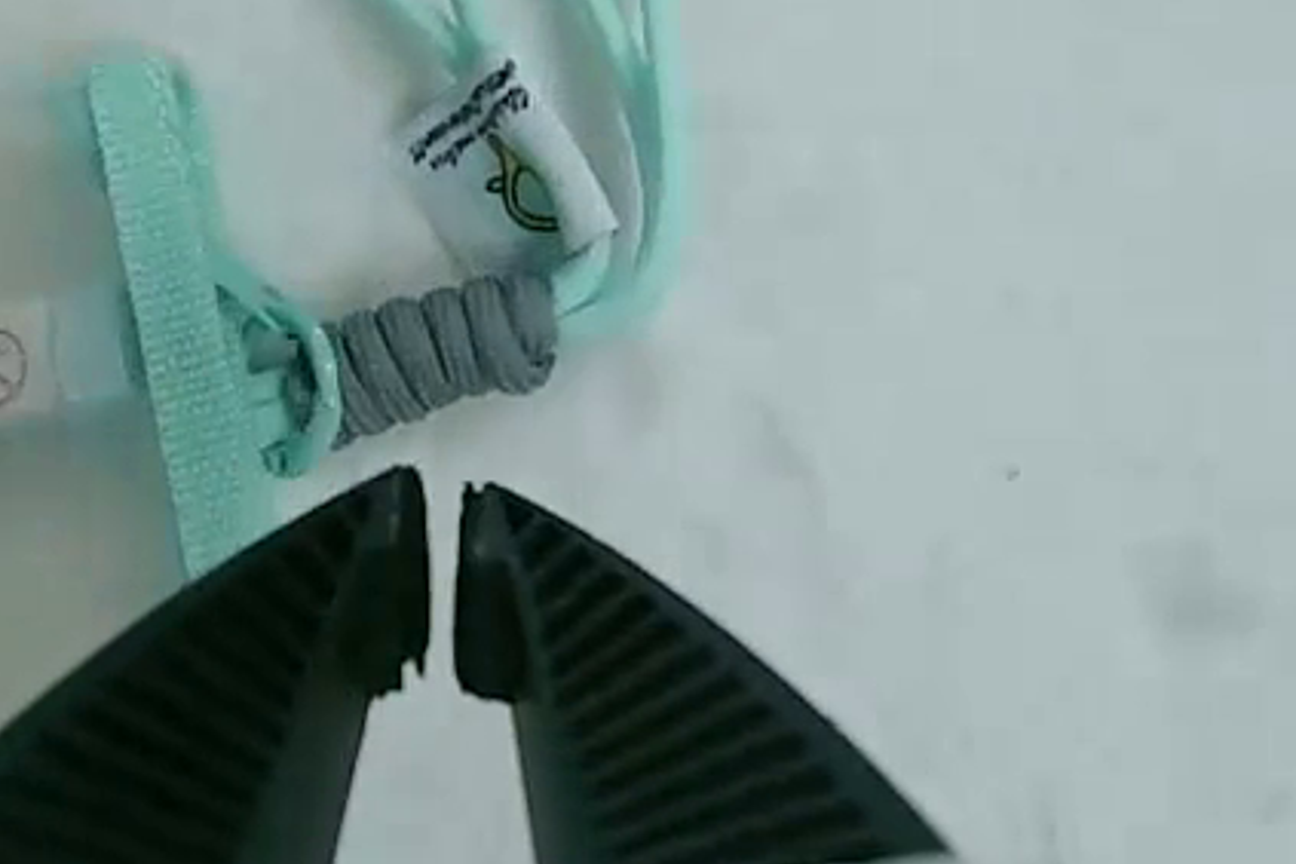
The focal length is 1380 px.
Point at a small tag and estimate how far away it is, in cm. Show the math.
Location: (516, 200)
Edge pixels: (451, 89), (550, 262)
Size in pixels = sqrt((550 - 451)^2 + (262 - 89)^2) = 199 px
True size ≈ 3.1 cm
Distance from the camera = focal length * true size / size in pixels = 1380 * 3.1 / 199 = 21.5 cm
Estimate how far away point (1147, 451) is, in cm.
22.0
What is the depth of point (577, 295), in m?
0.212
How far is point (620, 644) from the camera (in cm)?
10.8
